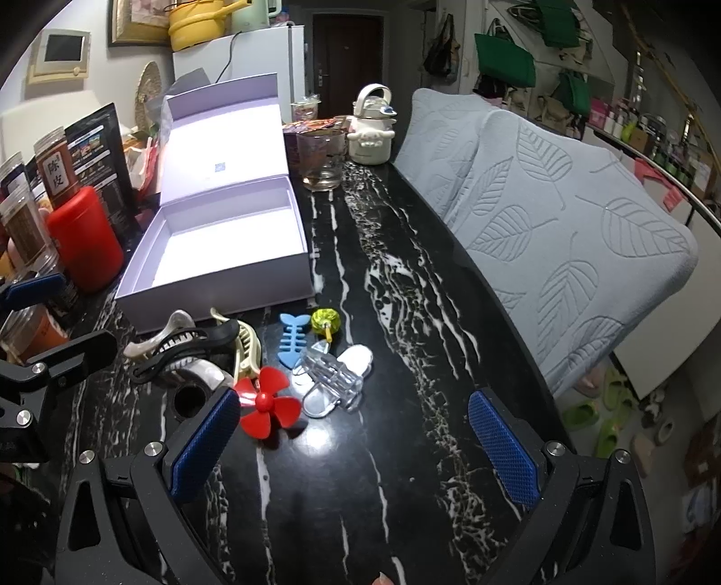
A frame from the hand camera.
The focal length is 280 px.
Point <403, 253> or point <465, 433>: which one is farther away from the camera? Point <403, 253>
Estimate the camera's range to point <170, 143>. 362 mm
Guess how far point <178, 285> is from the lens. 230 mm
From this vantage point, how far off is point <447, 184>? 663 mm
